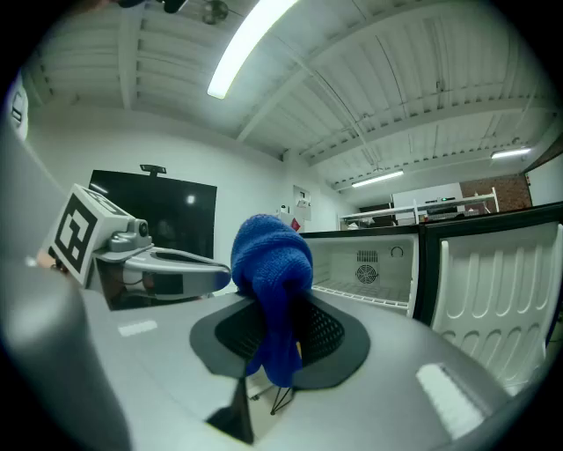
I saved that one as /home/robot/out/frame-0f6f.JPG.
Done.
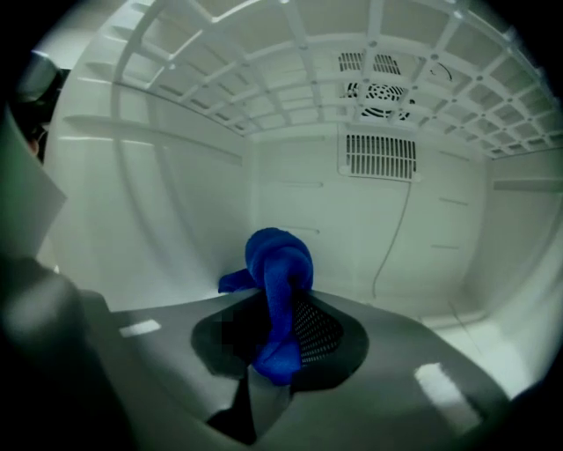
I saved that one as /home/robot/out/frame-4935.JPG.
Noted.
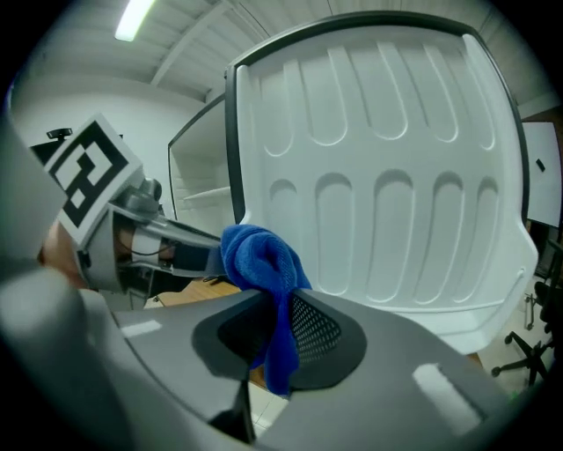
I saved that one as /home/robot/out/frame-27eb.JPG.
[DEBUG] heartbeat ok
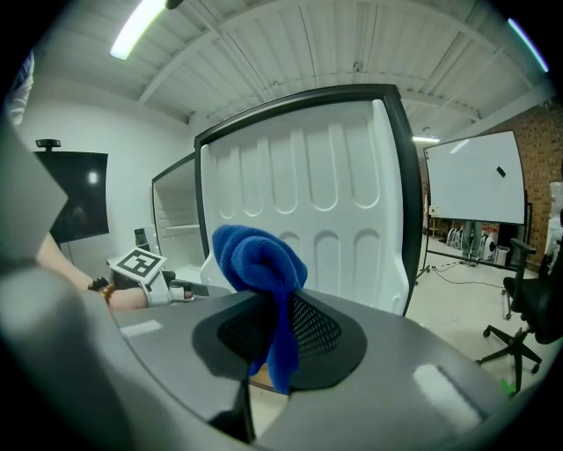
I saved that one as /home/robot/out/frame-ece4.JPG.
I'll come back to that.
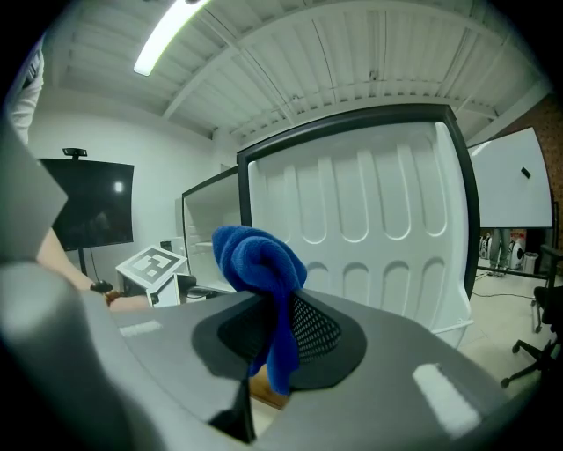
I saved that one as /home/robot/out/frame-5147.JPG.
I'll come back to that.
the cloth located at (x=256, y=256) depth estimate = 0.10 meters.
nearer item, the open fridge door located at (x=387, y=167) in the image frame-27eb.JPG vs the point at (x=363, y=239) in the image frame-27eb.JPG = The open fridge door located at (x=387, y=167) in the image frame-27eb.JPG.
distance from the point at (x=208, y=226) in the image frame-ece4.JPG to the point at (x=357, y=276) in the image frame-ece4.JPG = 0.29 meters.
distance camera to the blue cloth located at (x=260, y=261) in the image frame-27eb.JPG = 0.09 meters.
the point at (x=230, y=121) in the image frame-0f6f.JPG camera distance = 1.66 meters.
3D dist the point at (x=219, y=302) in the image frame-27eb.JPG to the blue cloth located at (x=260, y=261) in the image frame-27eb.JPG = 0.04 meters.
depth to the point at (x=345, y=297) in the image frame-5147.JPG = 0.18 meters.
